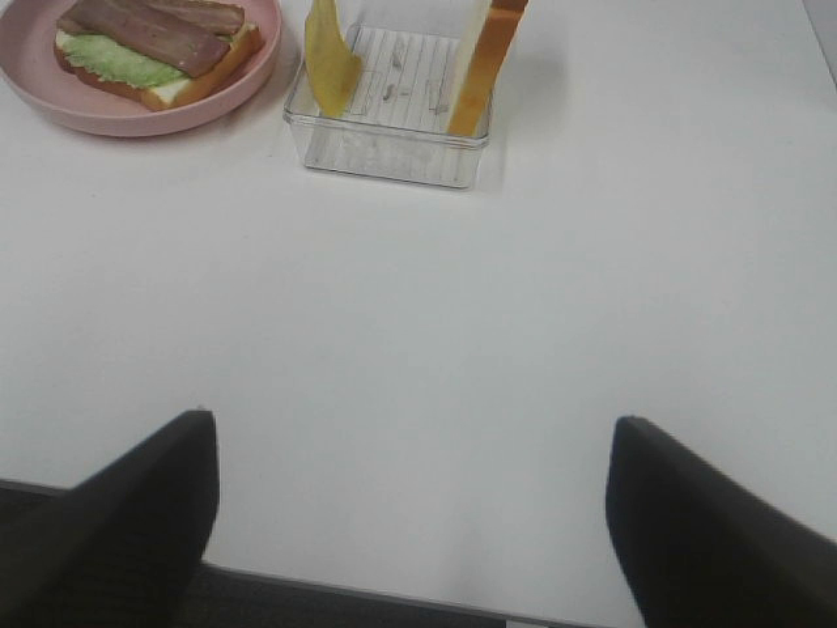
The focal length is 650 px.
Input: What's the distance to the bread at pixel (x=187, y=90) from the camera position?
Output: 457 mm
Input: sideways and vertical correction to aim the gripper at the cheese at pixel (x=332, y=66)?
Output: 54 mm left, 55 mm up
Input: Gripper-to-bread at pixel (x=187, y=90) alignment offset, please.
Output: 153 mm left, 39 mm up
Input: fingertips to the cheese at pixel (x=332, y=66), forward component along the gripper's axis only?
Output: 400 mm
